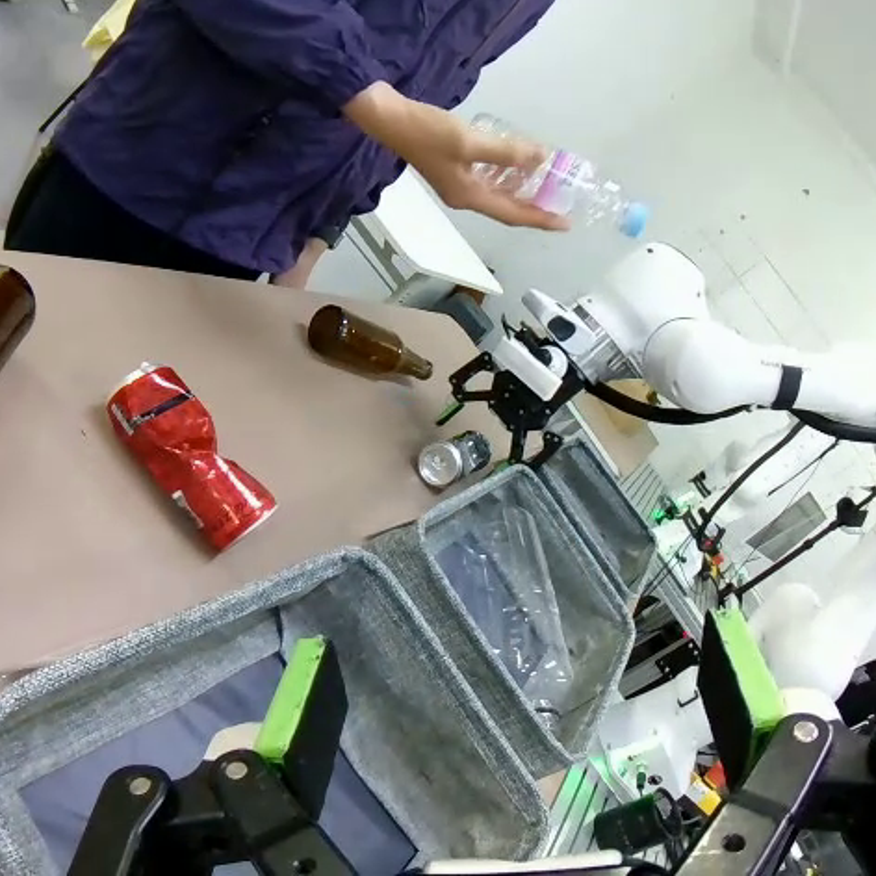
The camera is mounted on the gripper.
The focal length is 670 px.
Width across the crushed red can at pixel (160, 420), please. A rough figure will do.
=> About 0.05 metres
